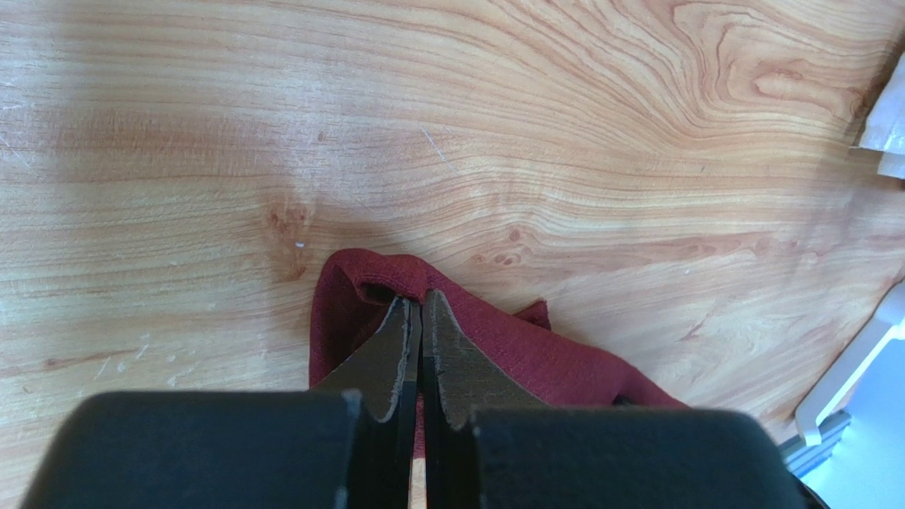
- the napkin at 548,355 left/right of gripper: Right
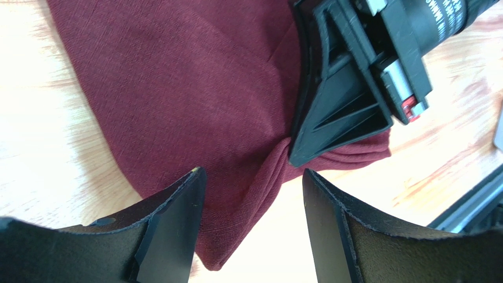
- the napkin at 194,89 left/right of gripper: Left
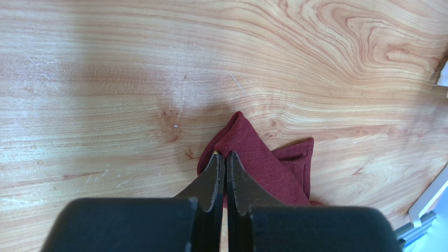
- the dark red napkin at 263,157 left/right of gripper: Right
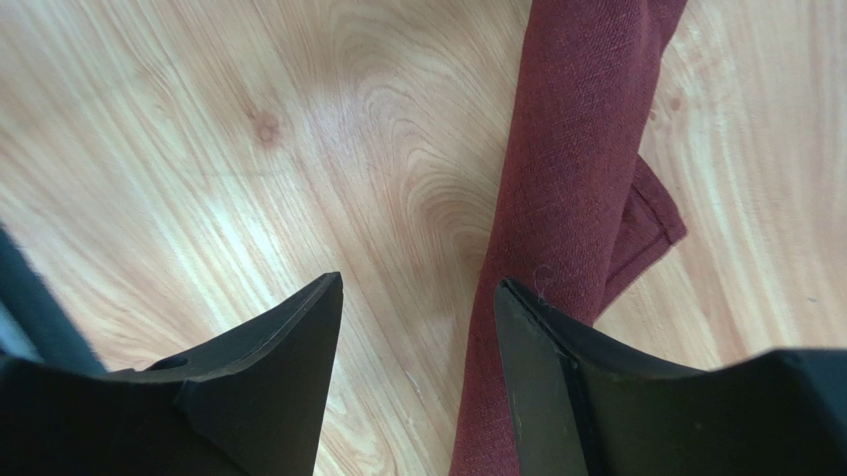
- the napkin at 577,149 left/right of gripper: Right
